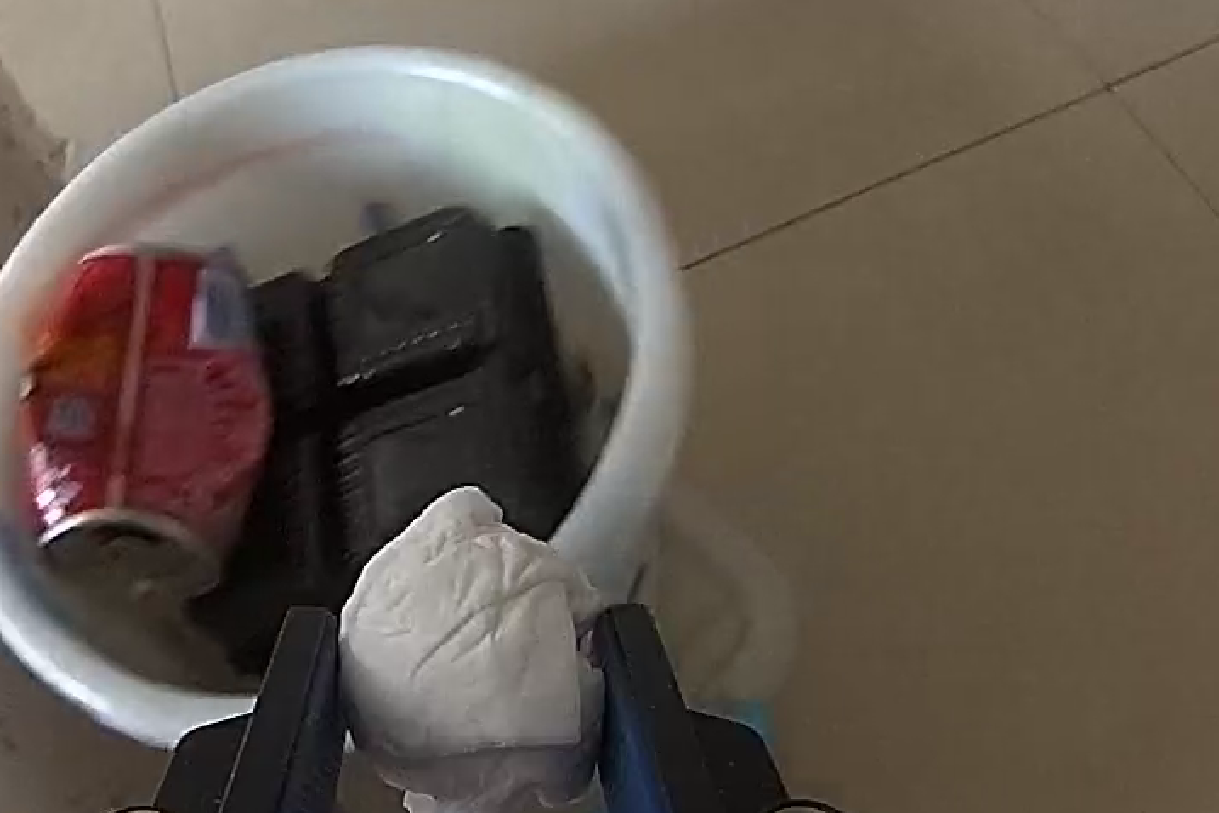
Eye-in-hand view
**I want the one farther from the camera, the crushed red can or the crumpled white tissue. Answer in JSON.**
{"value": "crushed red can"}

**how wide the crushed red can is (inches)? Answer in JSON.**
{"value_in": 2.6}

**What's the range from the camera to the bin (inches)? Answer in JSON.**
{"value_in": 9.2}

